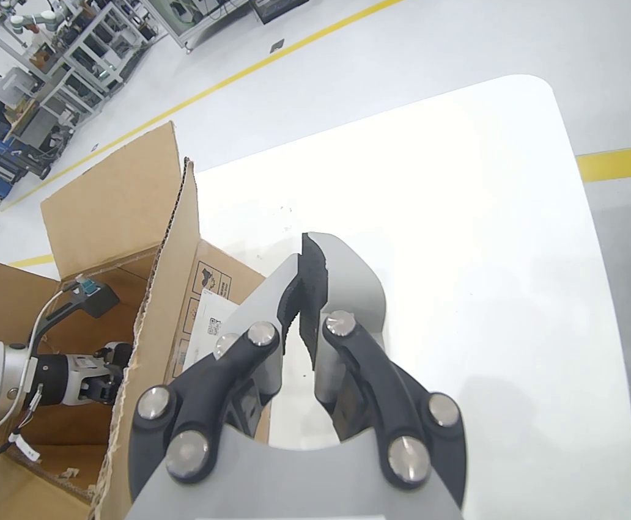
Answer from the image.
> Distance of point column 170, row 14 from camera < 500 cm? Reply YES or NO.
YES
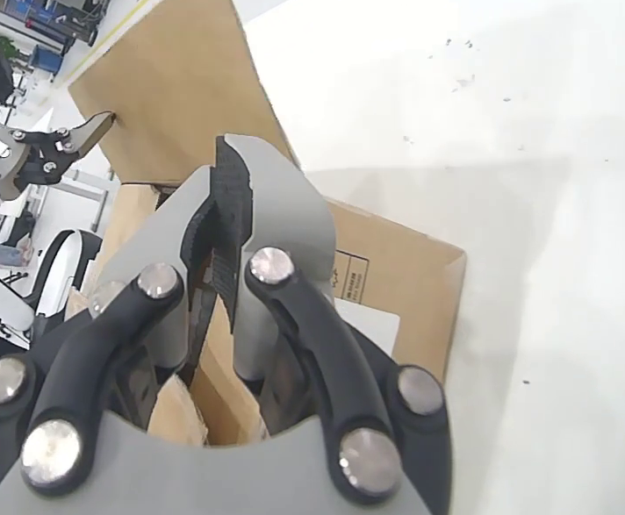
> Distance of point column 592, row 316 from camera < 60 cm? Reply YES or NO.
YES
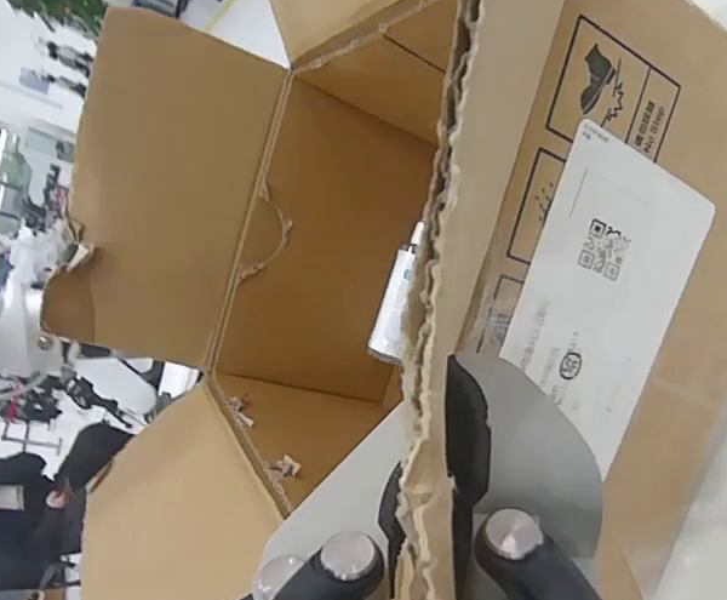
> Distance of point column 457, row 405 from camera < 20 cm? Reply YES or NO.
YES
